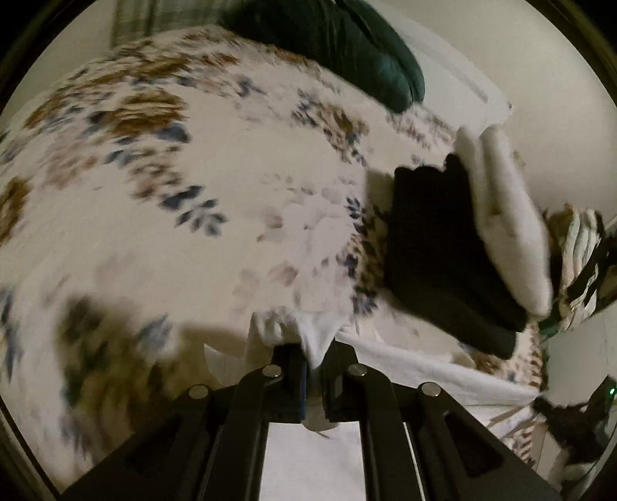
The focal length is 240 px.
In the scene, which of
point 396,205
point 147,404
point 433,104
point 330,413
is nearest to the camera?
point 330,413

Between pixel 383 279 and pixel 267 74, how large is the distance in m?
0.564

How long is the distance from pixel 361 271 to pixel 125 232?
0.289 meters

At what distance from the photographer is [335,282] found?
27.5 cm

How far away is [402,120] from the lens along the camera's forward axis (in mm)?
667

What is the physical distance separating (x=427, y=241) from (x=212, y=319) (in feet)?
0.837

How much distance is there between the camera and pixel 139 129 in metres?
0.256

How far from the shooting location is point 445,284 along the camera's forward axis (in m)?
0.234

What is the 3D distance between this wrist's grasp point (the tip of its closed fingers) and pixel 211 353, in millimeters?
87

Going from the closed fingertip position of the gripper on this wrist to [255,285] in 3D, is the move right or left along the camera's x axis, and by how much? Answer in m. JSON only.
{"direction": "left", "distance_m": 0.054}

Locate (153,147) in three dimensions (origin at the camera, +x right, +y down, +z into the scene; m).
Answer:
(-0.219, -0.160, 0.255)

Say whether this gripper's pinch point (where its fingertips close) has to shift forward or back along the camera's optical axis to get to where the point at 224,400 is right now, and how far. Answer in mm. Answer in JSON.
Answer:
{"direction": "back", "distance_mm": 63}

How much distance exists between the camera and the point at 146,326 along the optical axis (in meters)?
0.176

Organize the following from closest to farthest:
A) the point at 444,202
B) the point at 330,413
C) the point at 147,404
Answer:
the point at 330,413 < the point at 147,404 < the point at 444,202

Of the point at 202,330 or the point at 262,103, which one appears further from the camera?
the point at 262,103

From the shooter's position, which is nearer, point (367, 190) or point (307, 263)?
point (307, 263)

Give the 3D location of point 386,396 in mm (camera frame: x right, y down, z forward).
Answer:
(25, 44, 63)

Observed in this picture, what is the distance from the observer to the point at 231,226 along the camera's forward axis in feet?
0.840

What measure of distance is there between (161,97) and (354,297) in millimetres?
482

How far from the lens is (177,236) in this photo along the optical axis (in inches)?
8.91

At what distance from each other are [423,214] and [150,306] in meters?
0.334

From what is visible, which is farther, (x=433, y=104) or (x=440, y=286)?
(x=433, y=104)

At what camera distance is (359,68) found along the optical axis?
1.824 feet

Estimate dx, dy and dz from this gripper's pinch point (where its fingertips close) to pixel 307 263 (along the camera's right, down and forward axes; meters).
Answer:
(0.000, -0.030, 0.141)

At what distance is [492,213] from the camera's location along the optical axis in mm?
179

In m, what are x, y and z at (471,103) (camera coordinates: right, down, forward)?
(0.910, -0.871, 0.860)

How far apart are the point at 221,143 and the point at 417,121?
814mm
